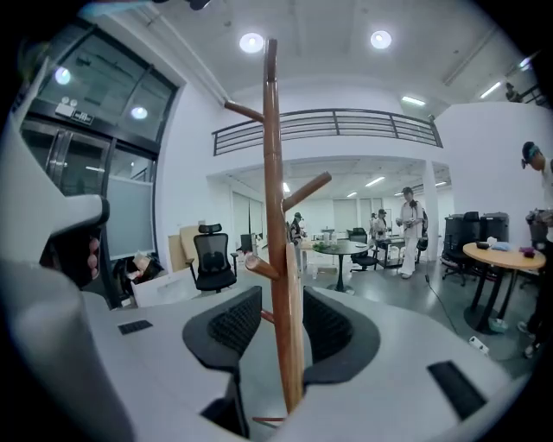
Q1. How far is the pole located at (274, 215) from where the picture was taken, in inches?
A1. The estimated depth of the pole located at (274, 215) from the camera is 8.2 inches.

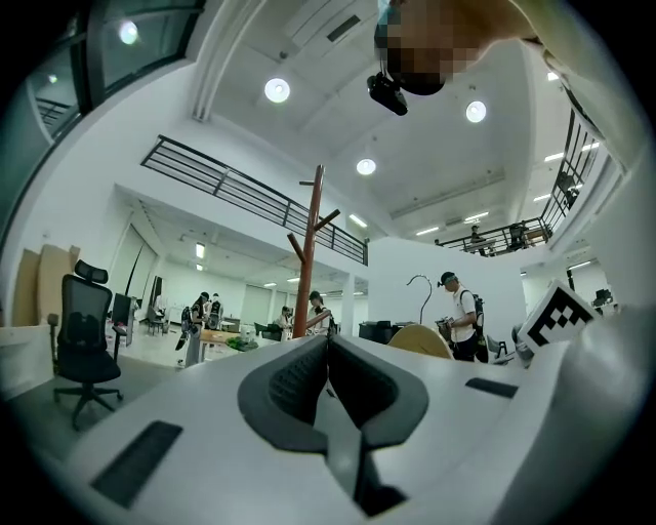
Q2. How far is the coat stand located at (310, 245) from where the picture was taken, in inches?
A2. The estimated depth of the coat stand located at (310, 245) from the camera is 17.9 inches.

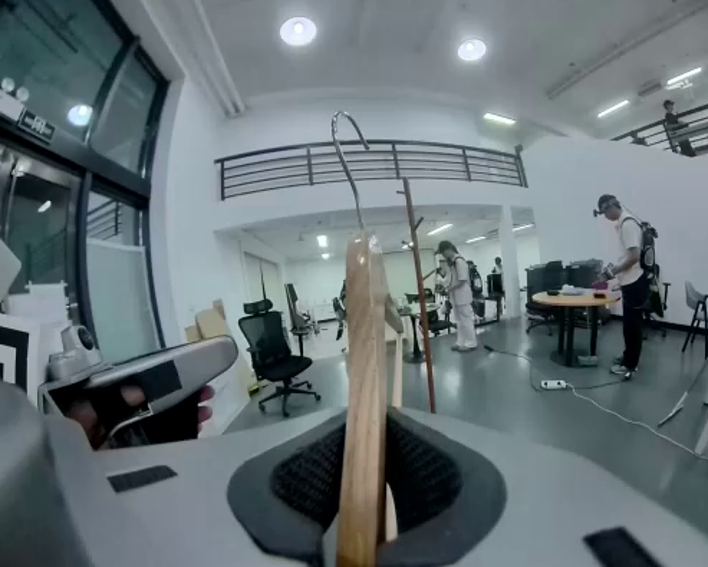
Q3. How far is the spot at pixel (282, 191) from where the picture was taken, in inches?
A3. The estimated depth of the spot at pixel (282, 191) from the camera is 143.4 inches.

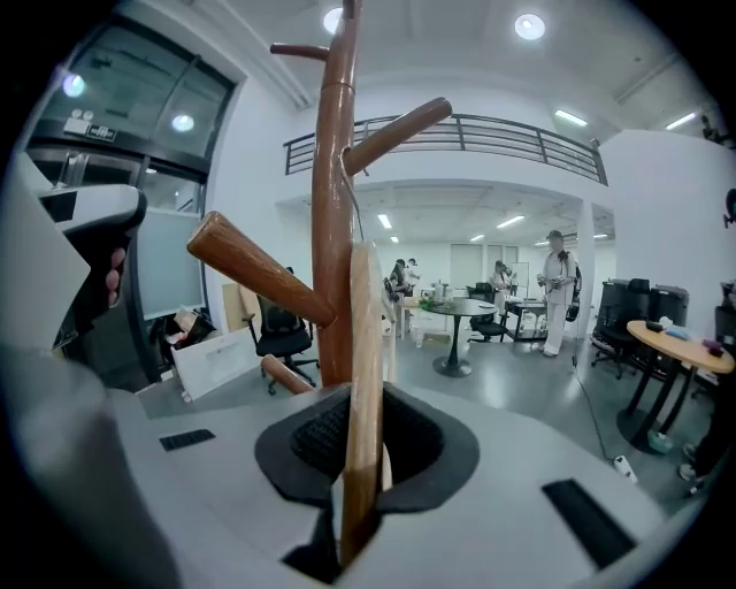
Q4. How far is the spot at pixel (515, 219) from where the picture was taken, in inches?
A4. The estimated depth of the spot at pixel (515, 219) from the camera is 134.7 inches.

